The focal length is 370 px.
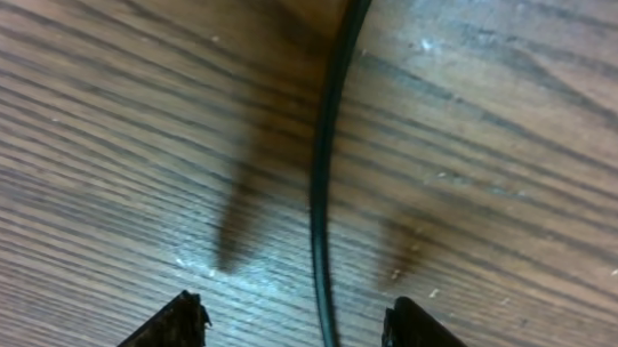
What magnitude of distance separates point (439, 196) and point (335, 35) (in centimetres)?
4.9

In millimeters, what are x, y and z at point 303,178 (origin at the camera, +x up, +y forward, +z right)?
(-1, 98, -2)

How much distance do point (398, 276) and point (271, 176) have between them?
0.154ft

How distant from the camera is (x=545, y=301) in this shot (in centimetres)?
10.8

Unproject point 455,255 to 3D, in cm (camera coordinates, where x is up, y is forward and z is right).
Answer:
(-2.3, 10.4, 4.1)

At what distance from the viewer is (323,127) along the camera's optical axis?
0.09m

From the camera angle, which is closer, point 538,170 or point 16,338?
point 538,170

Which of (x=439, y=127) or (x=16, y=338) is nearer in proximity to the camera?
(x=439, y=127)

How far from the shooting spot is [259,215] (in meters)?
0.10

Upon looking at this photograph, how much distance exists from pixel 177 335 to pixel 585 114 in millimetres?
105

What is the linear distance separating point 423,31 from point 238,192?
0.06m

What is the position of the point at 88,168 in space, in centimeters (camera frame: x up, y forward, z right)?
(0.1, 10.0, -6.1)

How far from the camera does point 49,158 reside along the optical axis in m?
0.10

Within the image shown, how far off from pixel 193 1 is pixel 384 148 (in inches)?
2.26

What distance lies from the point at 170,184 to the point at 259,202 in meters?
0.03

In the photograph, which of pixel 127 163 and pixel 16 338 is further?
pixel 16 338

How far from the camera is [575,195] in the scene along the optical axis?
0.10m

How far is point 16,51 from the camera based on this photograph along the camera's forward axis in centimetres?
9.1

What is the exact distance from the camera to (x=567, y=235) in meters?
0.10

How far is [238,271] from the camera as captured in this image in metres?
0.11

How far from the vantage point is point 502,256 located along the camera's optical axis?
103 mm
